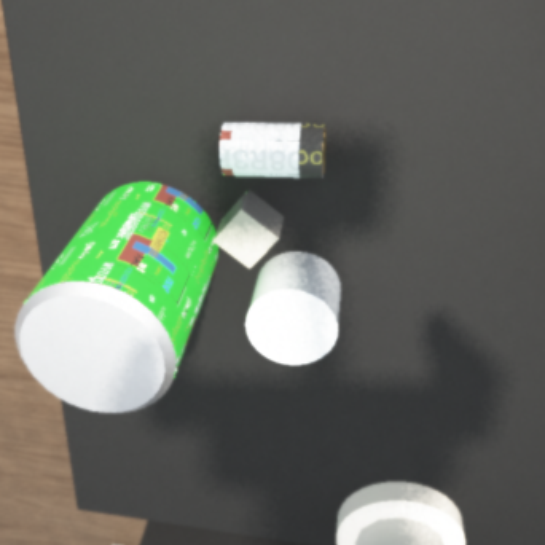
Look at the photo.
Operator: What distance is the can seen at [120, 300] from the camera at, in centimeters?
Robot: I'd estimate 28.6 cm.
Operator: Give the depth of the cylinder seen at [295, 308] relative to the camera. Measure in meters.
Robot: 0.358 m or so.
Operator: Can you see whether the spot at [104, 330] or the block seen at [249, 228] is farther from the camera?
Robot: Farther: the block seen at [249, 228]
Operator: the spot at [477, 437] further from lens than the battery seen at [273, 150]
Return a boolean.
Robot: true
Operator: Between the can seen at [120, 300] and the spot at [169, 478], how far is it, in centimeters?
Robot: Approximately 25.9 cm.
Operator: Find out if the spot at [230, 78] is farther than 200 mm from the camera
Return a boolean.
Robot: true
